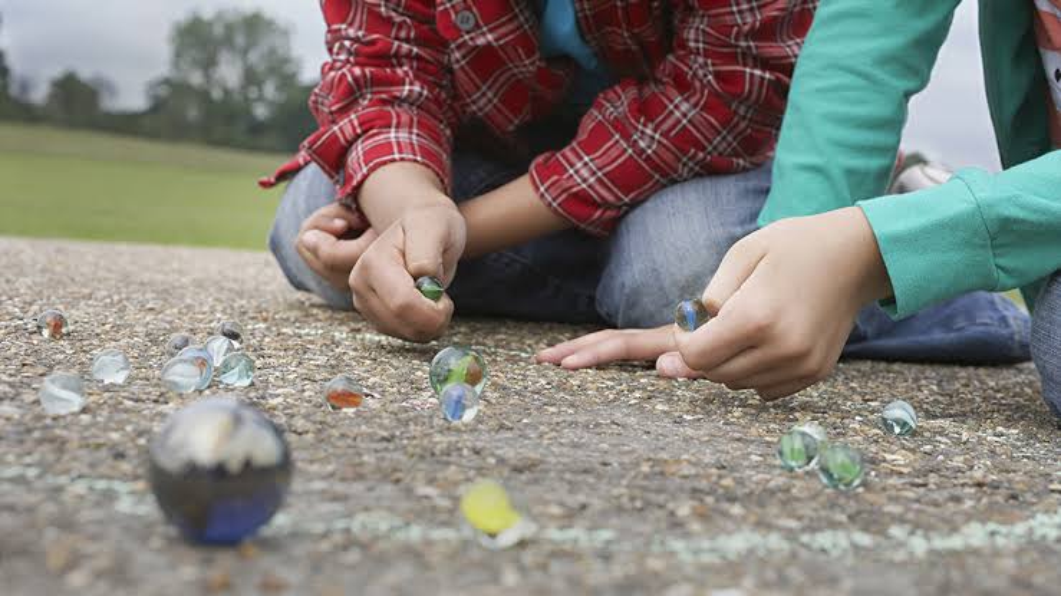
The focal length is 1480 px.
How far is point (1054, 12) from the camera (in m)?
0.52
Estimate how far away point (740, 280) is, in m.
0.46
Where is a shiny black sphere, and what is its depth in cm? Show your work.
Location: (218, 470)
Opposite edges: (216, 398), (221, 543)
Size in the image = √((221 − 216)² + (543 − 398)²) = 145 px
Actual size ≈ 3.5 cm
Distance = focal length × actual size / size in the image = 1480 × 3.5 / 145 = 35.7 cm
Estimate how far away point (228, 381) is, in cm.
48.1
